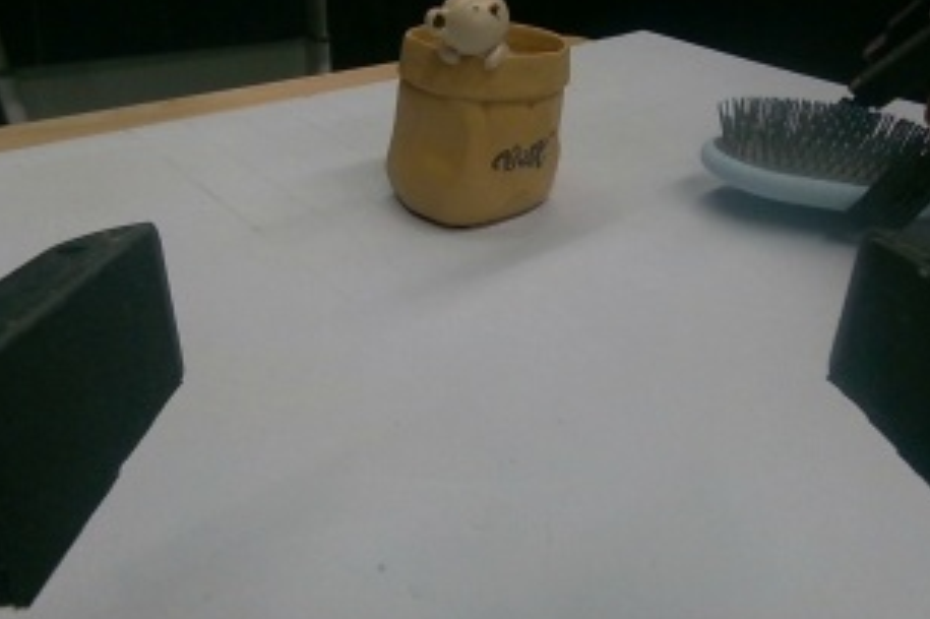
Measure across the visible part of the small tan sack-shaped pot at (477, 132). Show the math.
Real size ≈ 7.6 cm
Edges: (395, 115), (559, 135)
Size in pixels = √((559 − 395)² + (135 − 115)²) = 165 px
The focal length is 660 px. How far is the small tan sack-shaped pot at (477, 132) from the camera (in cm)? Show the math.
Distance = focal length × real size ÷ size in pixels = 660 × 7.6 ÷ 165 = 30.4 cm
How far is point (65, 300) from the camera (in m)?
0.066
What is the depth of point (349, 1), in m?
2.165
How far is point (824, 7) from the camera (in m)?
1.152
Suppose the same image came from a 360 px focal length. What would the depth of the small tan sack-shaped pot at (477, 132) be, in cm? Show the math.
Distance = focal length × real size ÷ size in pixels = 360 × 7.6 ÷ 165 = 16.6 cm
